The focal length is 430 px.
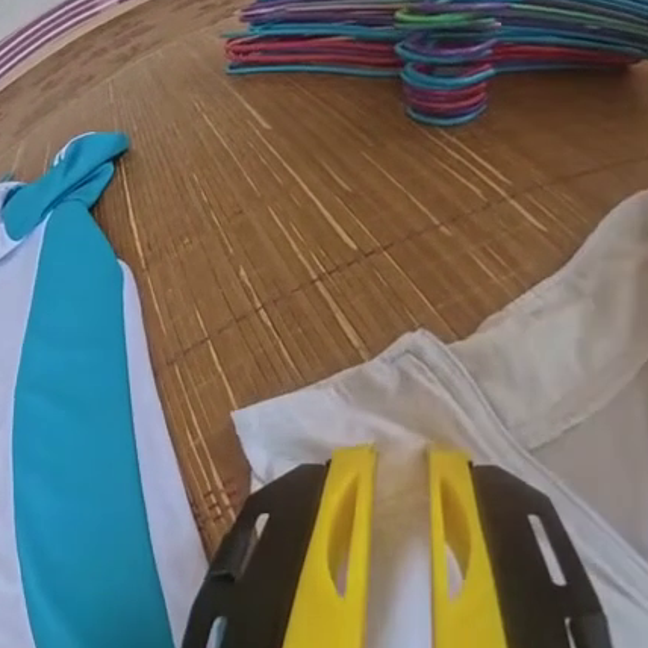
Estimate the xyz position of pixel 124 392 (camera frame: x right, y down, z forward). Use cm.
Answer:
(-11.8, 3.4, 24.0)

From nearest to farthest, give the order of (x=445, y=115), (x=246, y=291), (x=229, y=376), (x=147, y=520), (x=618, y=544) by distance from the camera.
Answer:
(x=618, y=544) < (x=147, y=520) < (x=229, y=376) < (x=246, y=291) < (x=445, y=115)

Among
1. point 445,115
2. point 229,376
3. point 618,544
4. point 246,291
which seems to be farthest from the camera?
point 445,115

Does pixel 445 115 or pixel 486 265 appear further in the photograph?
pixel 445 115

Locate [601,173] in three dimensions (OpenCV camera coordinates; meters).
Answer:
(0.198, -0.127, 0.276)

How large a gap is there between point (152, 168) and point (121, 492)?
0.310 meters

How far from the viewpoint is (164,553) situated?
0.179m

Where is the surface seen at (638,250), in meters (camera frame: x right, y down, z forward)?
(0.171, -0.052, 0.201)

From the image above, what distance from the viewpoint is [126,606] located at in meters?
0.169

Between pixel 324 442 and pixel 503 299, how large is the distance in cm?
12.3

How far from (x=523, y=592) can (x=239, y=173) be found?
0.352 metres

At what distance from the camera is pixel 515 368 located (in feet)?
0.603

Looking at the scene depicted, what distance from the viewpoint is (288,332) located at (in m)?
0.239

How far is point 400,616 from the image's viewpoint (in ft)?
0.452

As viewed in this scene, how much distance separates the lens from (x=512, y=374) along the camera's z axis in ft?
0.600

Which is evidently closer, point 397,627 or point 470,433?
point 397,627

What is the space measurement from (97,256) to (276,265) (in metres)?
0.155

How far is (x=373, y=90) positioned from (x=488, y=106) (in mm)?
111

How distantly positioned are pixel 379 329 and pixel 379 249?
0.197 feet

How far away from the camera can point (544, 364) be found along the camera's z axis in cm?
18.3

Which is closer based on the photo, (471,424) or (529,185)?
(471,424)

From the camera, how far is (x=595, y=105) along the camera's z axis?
0.341 metres

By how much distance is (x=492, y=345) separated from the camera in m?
0.190
